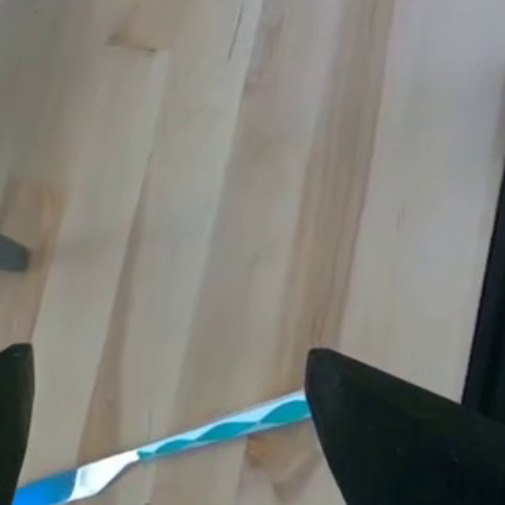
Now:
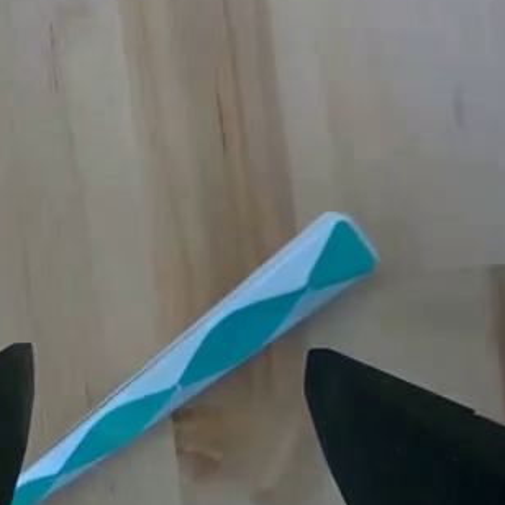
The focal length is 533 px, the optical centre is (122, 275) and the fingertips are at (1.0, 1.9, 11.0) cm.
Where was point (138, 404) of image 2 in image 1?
[238, 423]
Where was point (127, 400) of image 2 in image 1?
[233, 420]
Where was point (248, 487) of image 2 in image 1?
[272, 479]
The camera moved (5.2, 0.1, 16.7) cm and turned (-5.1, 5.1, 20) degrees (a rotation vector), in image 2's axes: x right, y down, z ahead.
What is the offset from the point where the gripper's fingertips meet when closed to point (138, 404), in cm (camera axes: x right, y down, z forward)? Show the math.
In image 1: (238, 423)
Lens distortion: small
Without the rotation = (238, 423) rotated by (5.1, -5.1, -20) degrees = (222, 333)
Parallax in x = 222 - 138 = 84 px
Pixels from centre = 222 - 122 = 100 px
Depth = (focal length · move right - pixels from centre · move ahead) / parallax = (533 · 5.2 - 100 · 16.7) / 84 = (2771.6 - 1670) / 84 = 1101.6 / 84 = 13.1 cm
Right of the camera = (x - centre x) · depth / focal length = (138 - 122) · 13.1 / 533 = 0.4 cm
Down from the camera = (y - centre y) · depth / focal length = (404 - 275) · 13.1 / 533 = 3.2 cm
From the fingertips = (right, down, depth) - fingertips = (0.4, 3.2, 13.1) - (1.0, 1.9, 11.0) = (-0.6, 1.3, 2.1) cm
Is that point where the fingertips would close? no
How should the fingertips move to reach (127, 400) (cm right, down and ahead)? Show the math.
In image 1: (233, 420)
Lens distortion: small
Without the rotation = (233, 420) rotated by (5.1, -5.1, -20) degrees = (217, 332)
Parallax in x = 217 - 127 = 90 px
Pixels from centre = 217 - 122 = 95 px
Depth = (focal length · move right - pixels from centre · move ahead) / parallax = (533 · 5.2 - 95 · 16.7) / 90 = (2771.6 - 1586.5) / 90 = 1185.1 / 90 = 13.2 cm
Right of the camera = (x - centre x) · depth / focal length = (127 - 122) · 13.2 / 533 = 0.1 cm
Down from the camera = (y - centre y) · depth / focal length = (400 - 275) · 13.2 / 533 = 3.1 cm
From the fingertips = (right, down, depth) - fingertips = (0.1, 3.1, 13.2) - (1.0, 1.9, 11.0) = (-0.9, 1.2, 2.2) cm
Is that point where the fingertips would close? no
